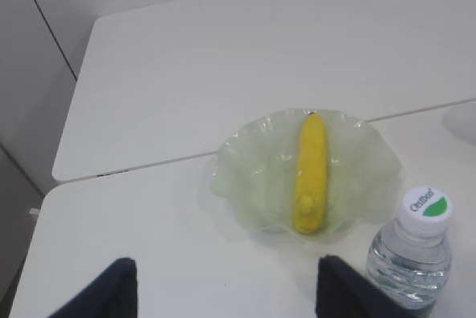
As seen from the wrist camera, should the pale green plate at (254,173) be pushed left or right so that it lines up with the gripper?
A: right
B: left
B
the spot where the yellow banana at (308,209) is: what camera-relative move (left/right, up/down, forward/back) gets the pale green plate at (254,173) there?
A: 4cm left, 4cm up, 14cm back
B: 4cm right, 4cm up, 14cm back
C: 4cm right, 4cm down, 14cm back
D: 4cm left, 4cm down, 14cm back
C
